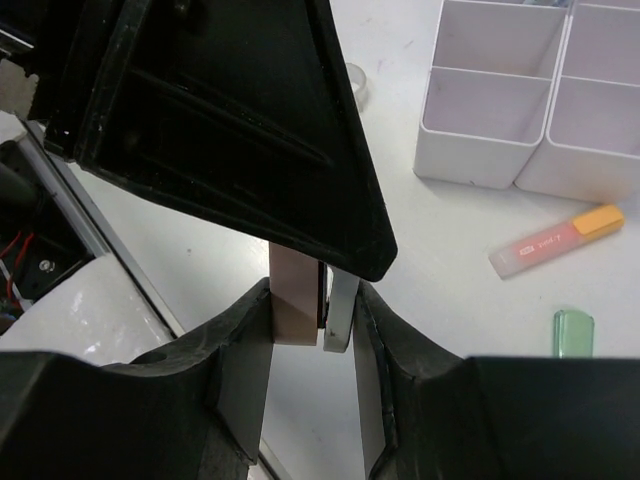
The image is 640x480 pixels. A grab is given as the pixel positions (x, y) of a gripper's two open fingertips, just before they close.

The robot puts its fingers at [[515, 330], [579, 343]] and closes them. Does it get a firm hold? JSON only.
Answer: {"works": false, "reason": "finger_hits_object"}

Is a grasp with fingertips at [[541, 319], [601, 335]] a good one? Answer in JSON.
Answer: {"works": true}

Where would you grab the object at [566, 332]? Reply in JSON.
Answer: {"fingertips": [[538, 326], [603, 340]]}

